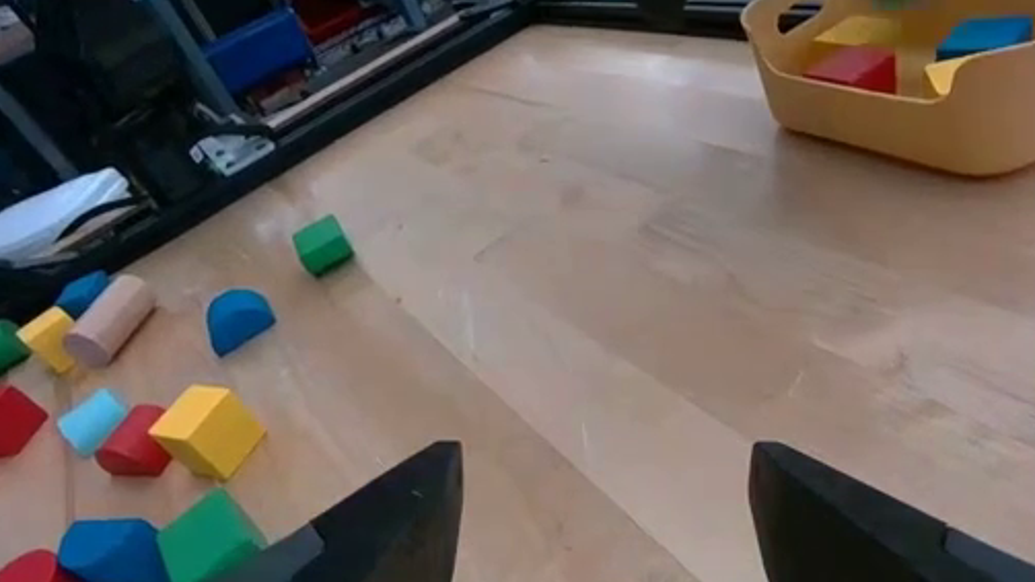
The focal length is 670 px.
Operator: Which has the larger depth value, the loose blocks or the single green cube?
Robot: single green cube
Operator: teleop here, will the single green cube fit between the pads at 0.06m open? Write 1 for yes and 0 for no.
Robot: 1
